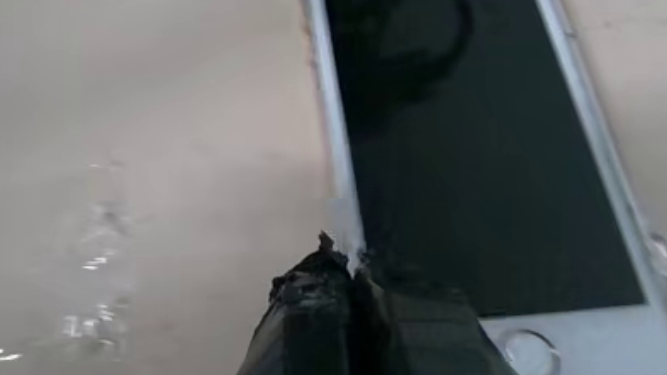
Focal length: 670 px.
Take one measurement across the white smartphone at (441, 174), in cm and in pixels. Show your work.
Real size ≈ 6.1 cm
Edges: (334, 216), (599, 115)
Apparent size = √((599 - 334)² + (216 - 115)²) = 284 px
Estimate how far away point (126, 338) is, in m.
0.14
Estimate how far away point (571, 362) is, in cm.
12.2
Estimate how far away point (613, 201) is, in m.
0.13
